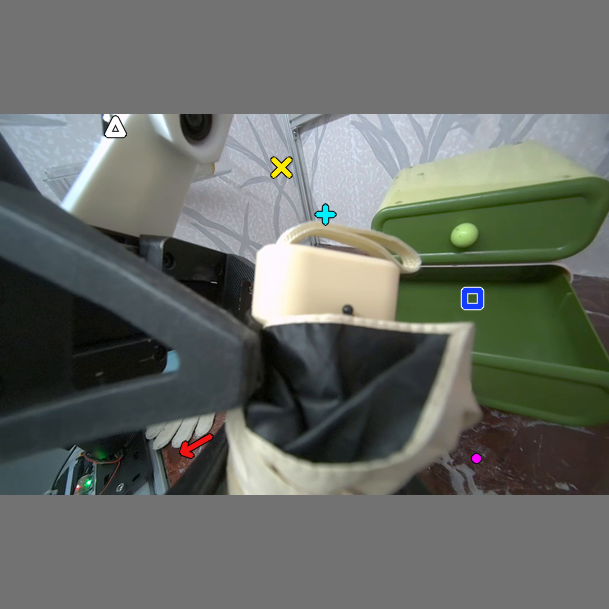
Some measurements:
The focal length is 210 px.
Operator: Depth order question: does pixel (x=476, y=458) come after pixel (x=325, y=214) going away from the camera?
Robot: No
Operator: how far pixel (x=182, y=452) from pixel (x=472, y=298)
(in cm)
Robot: Just about 47.4 cm.
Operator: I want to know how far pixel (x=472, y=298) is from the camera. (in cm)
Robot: Pixel (x=472, y=298) sits about 29.7 cm away.
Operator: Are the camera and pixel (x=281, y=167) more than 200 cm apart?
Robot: No
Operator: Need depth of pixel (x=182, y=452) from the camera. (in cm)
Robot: 32.7 cm from the camera.
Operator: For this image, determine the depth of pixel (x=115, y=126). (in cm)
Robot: Depth: 8.3 cm.
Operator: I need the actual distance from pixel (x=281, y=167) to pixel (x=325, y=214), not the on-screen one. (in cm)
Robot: About 22.0 cm.
